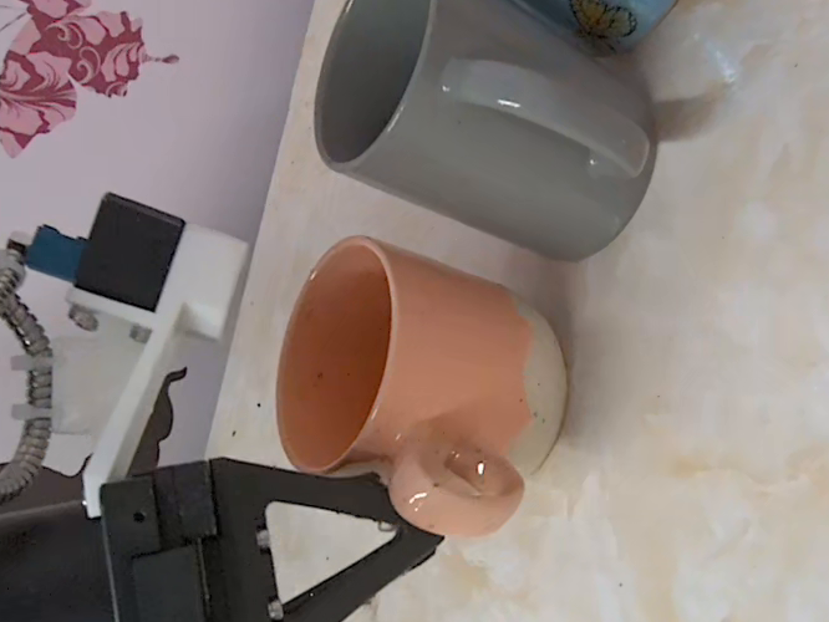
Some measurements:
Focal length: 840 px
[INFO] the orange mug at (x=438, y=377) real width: 0.08 m.
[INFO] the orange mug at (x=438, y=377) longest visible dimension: 0.12 m.
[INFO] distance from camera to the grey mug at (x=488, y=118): 0.28 m.
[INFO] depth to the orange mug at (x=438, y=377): 0.29 m.
